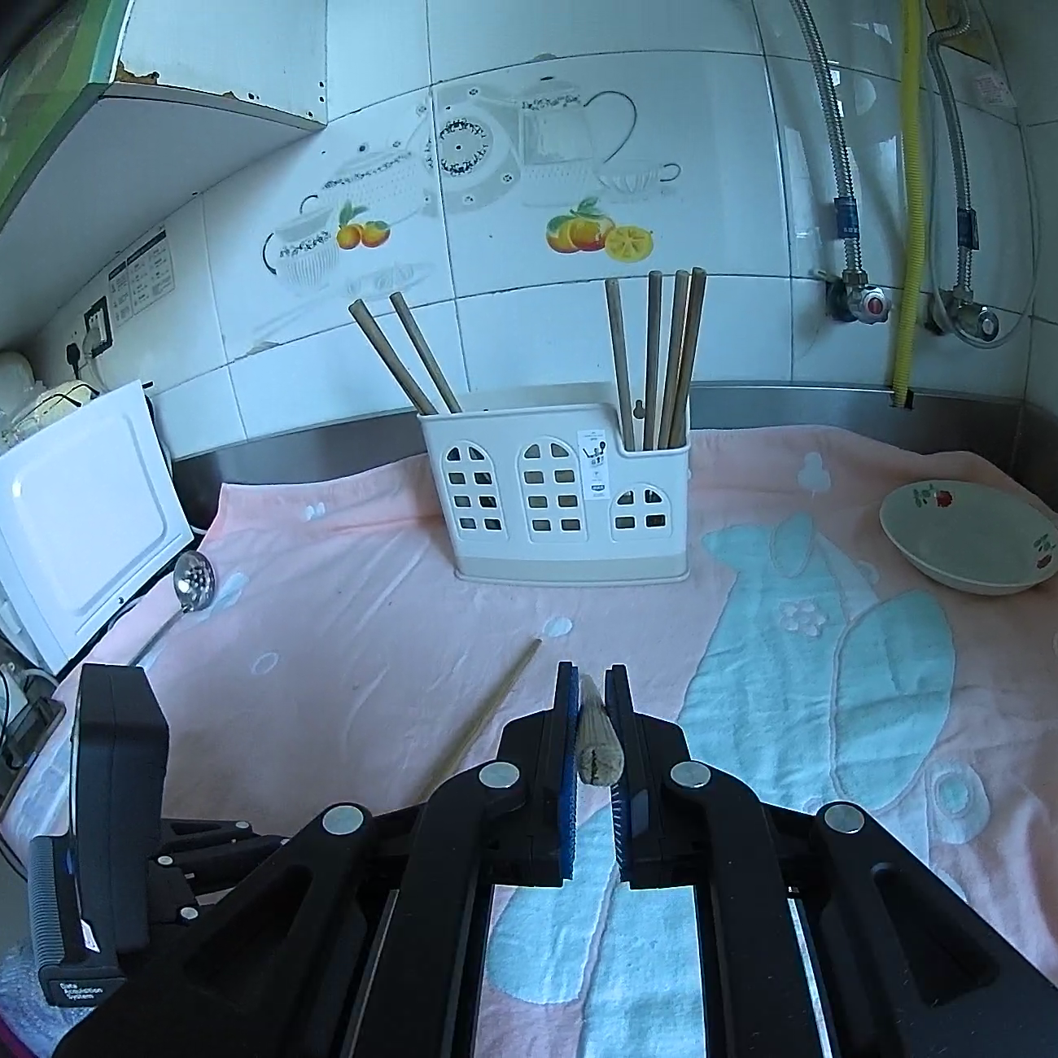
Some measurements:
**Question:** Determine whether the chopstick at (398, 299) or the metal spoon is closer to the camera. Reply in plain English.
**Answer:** Of the metal spoon and the chopstick at (398, 299), the one nearer the lens is the chopstick.

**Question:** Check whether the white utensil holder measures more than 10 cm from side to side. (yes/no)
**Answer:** Yes.

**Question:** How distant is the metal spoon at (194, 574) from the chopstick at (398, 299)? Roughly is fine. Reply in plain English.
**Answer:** A string stretched from the chopstick at (398, 299) to the metal spoon at (194, 574) would measure 37 cm.

